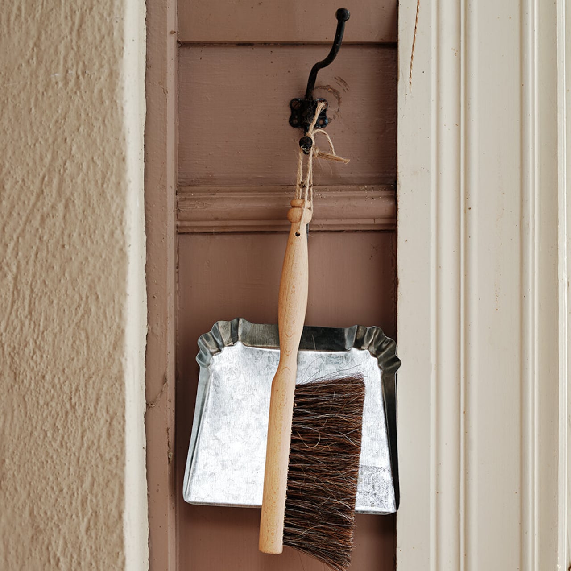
Input: The hook mounting plate at pixel (307, 113): how wide?
Options: 3.7cm | 11.5cm | 6.6cm
Output: 3.7cm
Input: The wooden brush handle at pixel (284, 378), length end to end?
Options: 119.7cm | 34.9cm | 221.6cm | 64.7cm
Output: 34.9cm
Input: What's the real length of the jute string bow at pixel (313, 154), longest dimension?
Options: 32.4cm | 18.6cm | 10.7cm | 6.1cm
Output: 10.7cm
